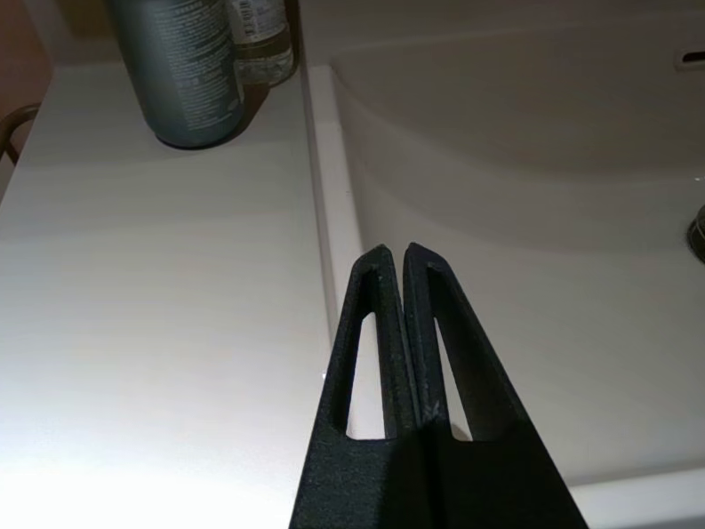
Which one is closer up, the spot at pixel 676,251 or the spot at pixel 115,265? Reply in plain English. The spot at pixel 115,265 is nearer the lens.
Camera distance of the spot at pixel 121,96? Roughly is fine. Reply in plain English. Its depth is about 50 cm.
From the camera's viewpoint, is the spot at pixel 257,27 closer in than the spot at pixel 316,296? nope
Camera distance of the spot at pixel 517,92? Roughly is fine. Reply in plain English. 45 cm or so.
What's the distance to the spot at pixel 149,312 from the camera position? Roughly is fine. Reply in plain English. Close to 34 cm.
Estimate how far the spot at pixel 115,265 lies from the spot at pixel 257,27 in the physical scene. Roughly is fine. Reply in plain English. roughly 22 cm
